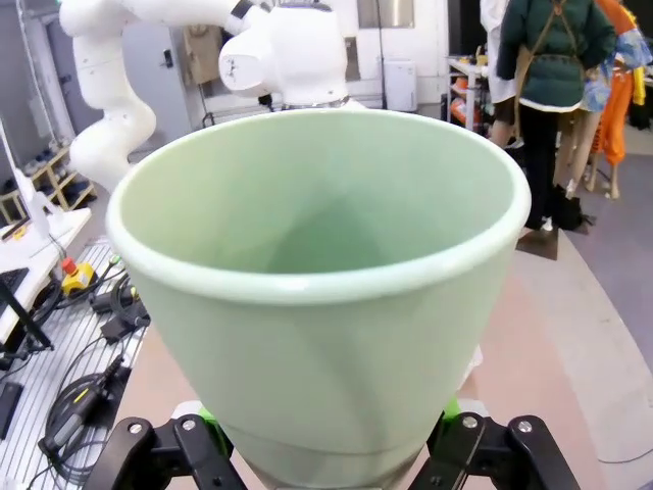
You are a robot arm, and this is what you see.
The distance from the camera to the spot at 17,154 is 2.17 meters.
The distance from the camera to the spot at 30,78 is 2.20 meters.
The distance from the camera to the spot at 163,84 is 3.25 meters.
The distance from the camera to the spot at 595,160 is 2.20 meters.
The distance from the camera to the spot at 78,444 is 0.51 meters.
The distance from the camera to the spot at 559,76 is 1.30 meters.
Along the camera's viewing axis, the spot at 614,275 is 1.59 meters out.
